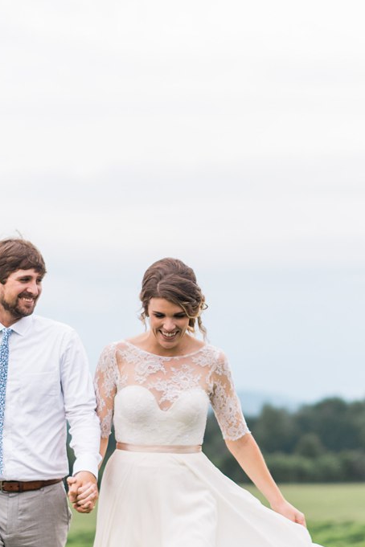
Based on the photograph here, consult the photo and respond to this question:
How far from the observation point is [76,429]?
639cm

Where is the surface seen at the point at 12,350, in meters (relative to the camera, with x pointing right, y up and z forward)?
(-0.92, -0.42, 6.51)

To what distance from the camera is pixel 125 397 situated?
263 inches

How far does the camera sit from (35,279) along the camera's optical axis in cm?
656

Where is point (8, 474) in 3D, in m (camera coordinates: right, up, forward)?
(-0.91, -1.06, 6.32)

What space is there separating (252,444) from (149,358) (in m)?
0.96

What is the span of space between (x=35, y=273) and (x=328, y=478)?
70.6 metres

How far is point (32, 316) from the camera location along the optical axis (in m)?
6.67

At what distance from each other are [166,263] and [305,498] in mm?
66989

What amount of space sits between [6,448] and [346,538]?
60060 mm

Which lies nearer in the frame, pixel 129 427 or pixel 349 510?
pixel 129 427

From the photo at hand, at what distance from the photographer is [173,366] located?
6.82 metres

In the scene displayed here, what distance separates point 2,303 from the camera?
6534mm

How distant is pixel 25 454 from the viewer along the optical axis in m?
6.36

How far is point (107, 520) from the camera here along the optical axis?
6.71 m

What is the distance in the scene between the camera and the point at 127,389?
671 cm

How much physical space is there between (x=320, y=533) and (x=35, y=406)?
5751 cm

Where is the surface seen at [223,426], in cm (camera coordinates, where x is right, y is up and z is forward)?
(25, -92, 722)

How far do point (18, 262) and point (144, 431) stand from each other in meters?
1.17

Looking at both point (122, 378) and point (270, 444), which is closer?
point (122, 378)
